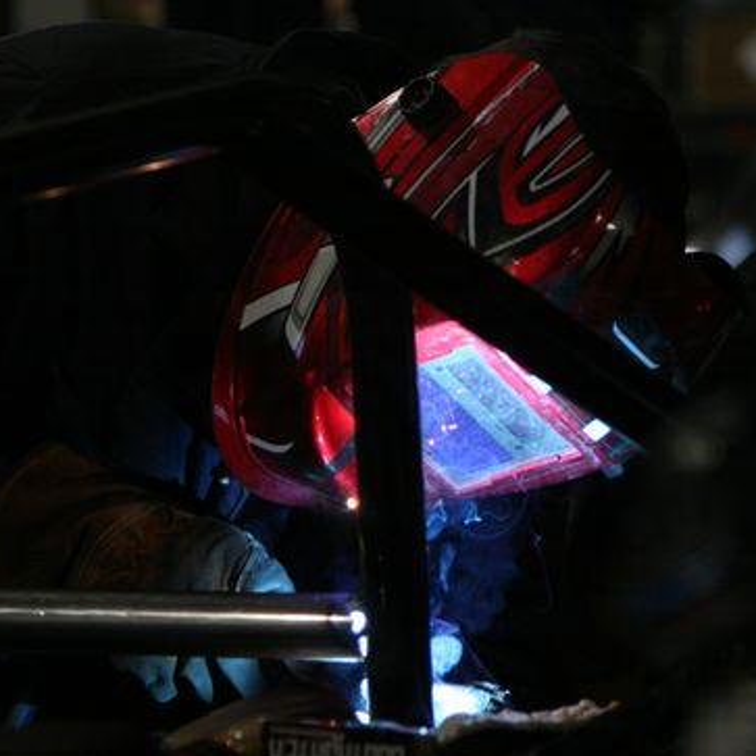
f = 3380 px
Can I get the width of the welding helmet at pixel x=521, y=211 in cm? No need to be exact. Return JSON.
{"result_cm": 26}

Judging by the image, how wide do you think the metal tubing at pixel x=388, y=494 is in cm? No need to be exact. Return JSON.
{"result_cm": 3}

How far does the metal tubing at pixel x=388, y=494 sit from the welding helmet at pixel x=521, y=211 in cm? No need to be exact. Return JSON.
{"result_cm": 29}

